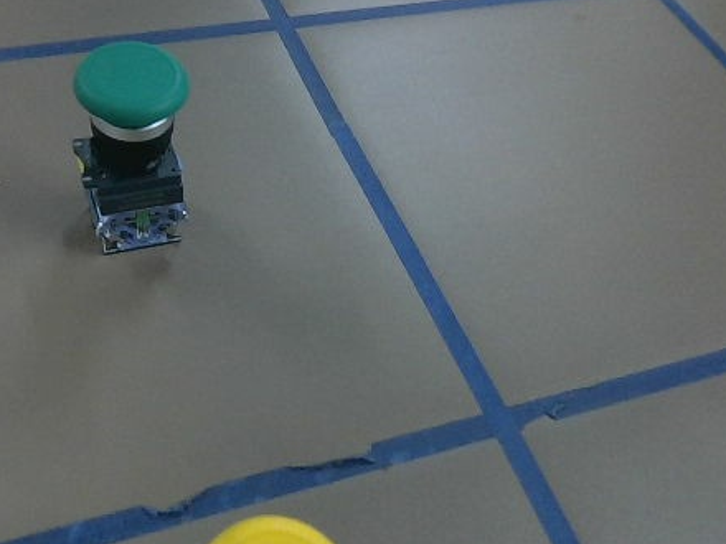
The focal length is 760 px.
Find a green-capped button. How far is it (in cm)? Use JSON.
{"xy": [132, 83], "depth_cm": 25.6}
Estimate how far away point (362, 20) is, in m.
0.412
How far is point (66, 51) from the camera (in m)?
0.375
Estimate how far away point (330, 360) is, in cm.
29.4
